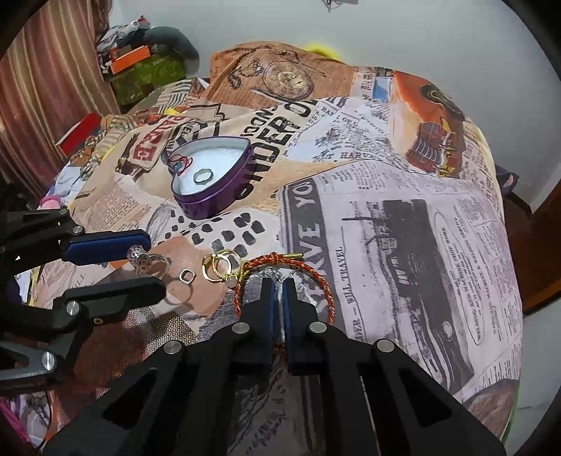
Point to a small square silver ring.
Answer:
(187, 276)

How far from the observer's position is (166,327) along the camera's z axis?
10.8 centimetres

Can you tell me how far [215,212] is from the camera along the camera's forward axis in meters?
0.206

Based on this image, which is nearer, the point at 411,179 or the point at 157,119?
the point at 411,179

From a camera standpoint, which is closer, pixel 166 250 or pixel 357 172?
pixel 166 250

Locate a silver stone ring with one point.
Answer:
(146, 263)

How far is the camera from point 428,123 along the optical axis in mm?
335

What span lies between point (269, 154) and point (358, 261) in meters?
0.170

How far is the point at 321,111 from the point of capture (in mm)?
296

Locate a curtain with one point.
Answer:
(46, 88)

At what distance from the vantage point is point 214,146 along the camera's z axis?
235 millimetres

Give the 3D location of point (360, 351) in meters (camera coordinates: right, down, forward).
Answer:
(0.032, 0.043, 0.065)

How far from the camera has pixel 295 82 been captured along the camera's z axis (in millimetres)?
438

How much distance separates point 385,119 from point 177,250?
36.2 cm

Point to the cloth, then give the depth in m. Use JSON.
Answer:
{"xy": [403, 210], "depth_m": 0.164}

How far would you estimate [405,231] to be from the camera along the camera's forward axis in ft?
0.510

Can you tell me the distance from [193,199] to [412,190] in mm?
209

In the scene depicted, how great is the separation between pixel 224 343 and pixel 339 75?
67.8 centimetres

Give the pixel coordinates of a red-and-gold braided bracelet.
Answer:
[312, 274]

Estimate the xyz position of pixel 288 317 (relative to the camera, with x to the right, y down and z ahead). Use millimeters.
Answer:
(6, 37, 88)

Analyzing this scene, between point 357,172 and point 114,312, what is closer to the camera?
point 114,312

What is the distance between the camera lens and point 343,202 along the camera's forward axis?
160 mm

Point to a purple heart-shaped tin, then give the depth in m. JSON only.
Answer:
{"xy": [224, 200], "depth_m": 0.206}
